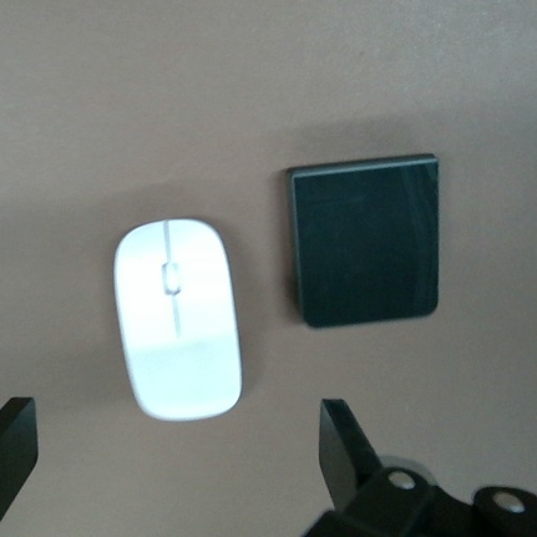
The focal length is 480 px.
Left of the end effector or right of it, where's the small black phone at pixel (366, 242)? right
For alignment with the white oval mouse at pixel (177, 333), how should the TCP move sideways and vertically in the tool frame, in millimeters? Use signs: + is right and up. -5, 11
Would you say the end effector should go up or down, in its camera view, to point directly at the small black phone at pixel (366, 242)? up
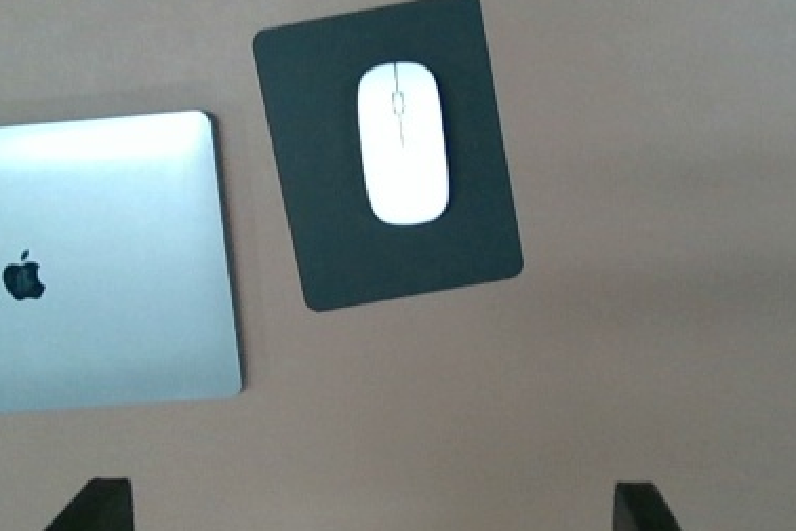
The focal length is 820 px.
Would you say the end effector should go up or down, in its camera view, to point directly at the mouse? up
